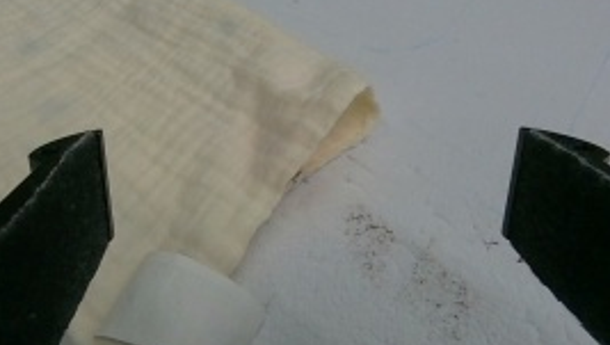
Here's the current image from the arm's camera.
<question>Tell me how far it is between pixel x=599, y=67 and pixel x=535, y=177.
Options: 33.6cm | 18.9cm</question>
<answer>18.9cm</answer>
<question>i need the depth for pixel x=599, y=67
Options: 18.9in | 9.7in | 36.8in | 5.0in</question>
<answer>9.7in</answer>
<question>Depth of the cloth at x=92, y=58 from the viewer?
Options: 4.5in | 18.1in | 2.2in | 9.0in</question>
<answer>9.0in</answer>
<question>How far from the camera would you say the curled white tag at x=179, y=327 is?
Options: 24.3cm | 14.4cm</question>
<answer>14.4cm</answer>
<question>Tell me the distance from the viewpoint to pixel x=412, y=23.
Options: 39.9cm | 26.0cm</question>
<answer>26.0cm</answer>
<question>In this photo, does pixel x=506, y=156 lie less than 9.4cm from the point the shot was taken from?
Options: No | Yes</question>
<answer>No</answer>
